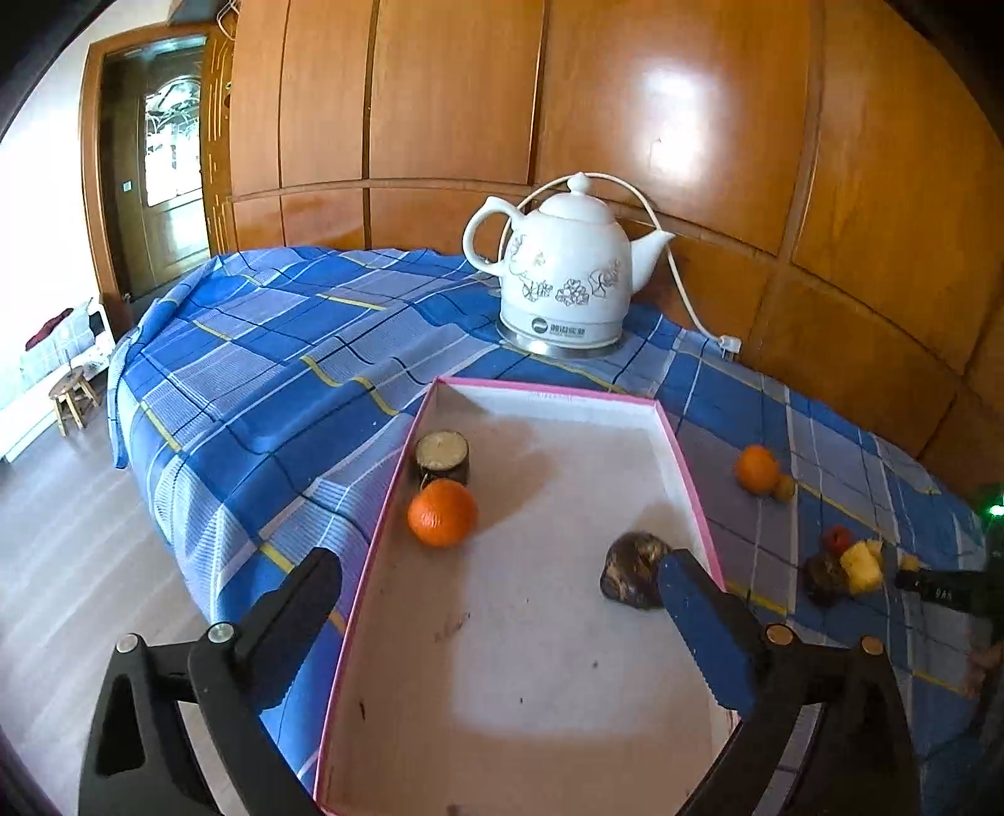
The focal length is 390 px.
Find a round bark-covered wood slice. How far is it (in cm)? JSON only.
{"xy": [443, 456], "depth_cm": 24.3}
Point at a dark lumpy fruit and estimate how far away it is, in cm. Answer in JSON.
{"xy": [628, 565], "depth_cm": 19.1}
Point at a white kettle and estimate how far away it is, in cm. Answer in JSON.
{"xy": [565, 277], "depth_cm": 35.6}
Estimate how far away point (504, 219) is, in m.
0.575
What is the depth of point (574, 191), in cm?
34.8
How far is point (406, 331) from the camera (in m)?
0.416
